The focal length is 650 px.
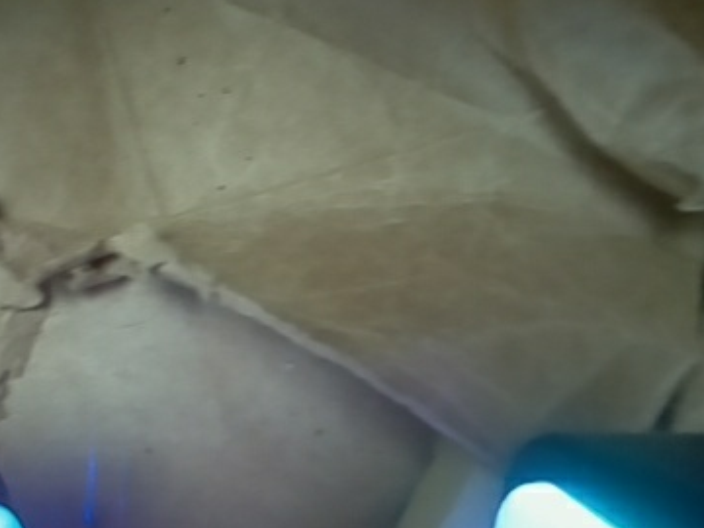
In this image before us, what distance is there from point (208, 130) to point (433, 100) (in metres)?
0.036

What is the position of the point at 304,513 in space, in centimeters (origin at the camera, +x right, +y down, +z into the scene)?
(-0.6, 3.4, 8.7)

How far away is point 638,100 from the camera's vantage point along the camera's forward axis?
0.096m

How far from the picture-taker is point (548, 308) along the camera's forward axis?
3.71 inches

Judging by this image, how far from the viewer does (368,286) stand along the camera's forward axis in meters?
0.092

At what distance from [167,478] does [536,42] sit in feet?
0.272

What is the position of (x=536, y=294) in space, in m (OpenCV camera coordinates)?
(0.026, 0.004, 0.095)

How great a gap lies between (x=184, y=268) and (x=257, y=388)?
20mm

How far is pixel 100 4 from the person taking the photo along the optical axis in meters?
0.095

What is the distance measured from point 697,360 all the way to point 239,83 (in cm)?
7.7

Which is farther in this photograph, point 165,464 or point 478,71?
point 478,71

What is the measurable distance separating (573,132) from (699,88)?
1.8cm

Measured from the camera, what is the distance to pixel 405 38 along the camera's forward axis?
0.105 m

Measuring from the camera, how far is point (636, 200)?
0.105 metres

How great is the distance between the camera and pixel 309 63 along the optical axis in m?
0.104

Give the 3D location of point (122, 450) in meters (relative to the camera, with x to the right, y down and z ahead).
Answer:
(-0.031, 0.025, 0.083)

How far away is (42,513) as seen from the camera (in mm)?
79

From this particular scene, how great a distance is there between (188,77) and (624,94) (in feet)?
0.210

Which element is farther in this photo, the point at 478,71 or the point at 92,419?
the point at 478,71

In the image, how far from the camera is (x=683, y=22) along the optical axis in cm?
8.9
